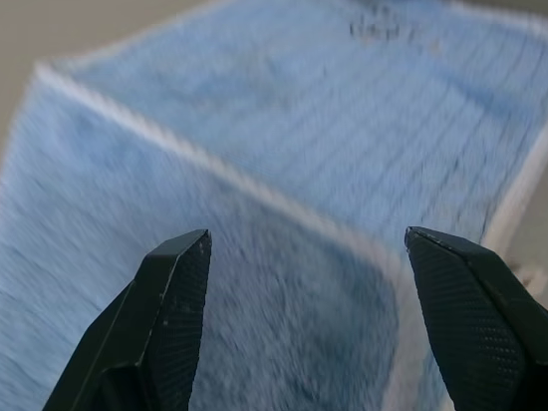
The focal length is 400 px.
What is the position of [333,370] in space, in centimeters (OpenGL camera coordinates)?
(1.6, -4.5, -10.8)

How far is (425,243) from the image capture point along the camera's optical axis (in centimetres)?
9.4

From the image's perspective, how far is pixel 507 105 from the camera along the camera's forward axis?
200 mm

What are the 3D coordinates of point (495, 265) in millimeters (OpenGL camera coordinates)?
(42, -11, -74)

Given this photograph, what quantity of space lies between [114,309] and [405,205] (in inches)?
4.63

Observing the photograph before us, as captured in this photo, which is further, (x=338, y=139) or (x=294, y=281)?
(x=338, y=139)

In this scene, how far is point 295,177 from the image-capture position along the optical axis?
0.156 metres

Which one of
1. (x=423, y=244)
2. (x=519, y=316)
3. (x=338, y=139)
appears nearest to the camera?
(x=519, y=316)

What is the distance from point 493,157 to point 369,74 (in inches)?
2.98

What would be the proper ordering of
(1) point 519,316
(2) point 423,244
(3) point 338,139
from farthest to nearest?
(3) point 338,139 → (2) point 423,244 → (1) point 519,316

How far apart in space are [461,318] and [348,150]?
10.6cm

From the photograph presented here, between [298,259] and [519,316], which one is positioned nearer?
[519,316]

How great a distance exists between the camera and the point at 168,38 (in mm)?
210

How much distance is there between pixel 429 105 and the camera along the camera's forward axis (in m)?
0.195

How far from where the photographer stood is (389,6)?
0.254 m

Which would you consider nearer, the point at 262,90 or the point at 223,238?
the point at 223,238

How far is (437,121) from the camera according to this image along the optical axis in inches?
7.41

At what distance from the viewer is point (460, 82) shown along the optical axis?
20.9cm

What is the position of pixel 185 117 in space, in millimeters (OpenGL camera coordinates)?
(-38, 38, -170)

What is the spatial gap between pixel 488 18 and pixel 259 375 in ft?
0.856

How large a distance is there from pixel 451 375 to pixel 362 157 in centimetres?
10.6

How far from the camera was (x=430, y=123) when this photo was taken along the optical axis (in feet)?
0.615

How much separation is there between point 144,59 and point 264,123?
72mm
